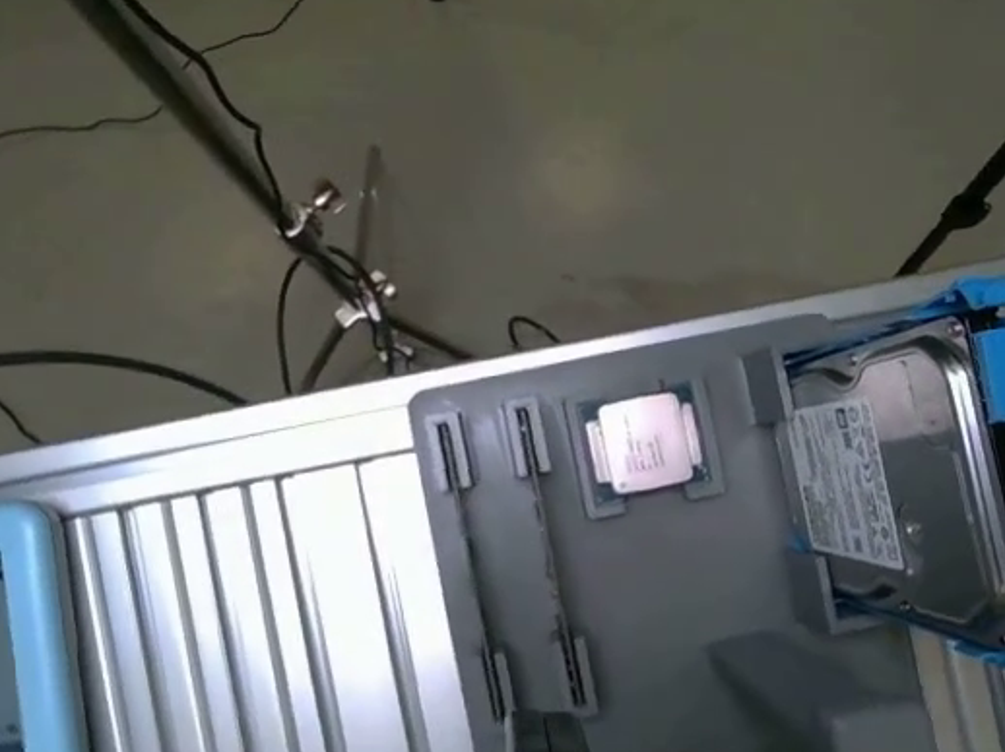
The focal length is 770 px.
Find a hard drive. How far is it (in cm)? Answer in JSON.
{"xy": [889, 437], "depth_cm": 25.6}
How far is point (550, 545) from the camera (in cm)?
35.9
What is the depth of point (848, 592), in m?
0.313
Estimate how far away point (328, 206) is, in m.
0.562
